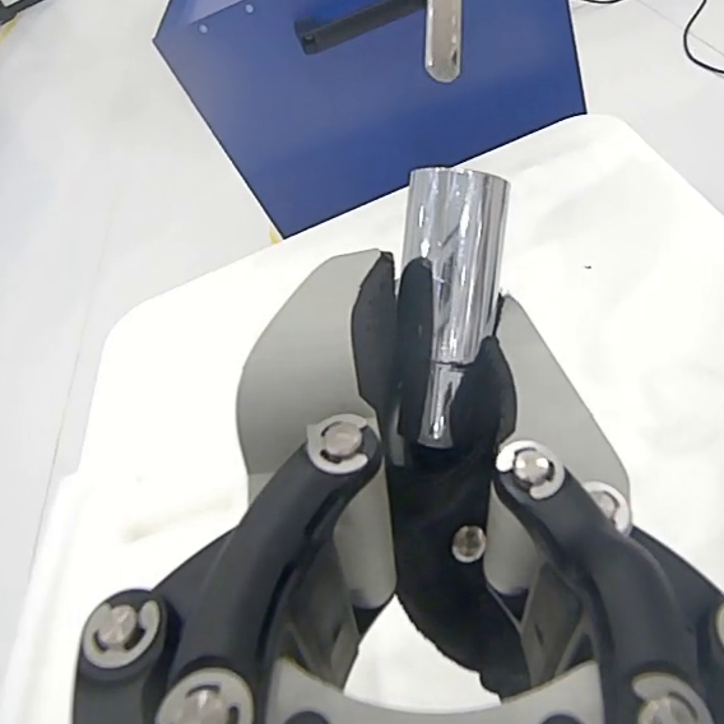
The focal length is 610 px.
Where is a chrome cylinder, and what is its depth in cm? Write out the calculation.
Pixel: (456, 212)
Opposite edges: (436, 447), (460, 170)
Span in pixels = sqrt((460 - 436)^2 + (447 - 170)^2) = 278 px
Real span: about 5.1 cm
Distance = focal length * real span / span in pixels = 610 * 5.1 / 278 = 11.2 cm
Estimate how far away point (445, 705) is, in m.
0.326
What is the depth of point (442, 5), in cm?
13.1
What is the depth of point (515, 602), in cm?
9.1
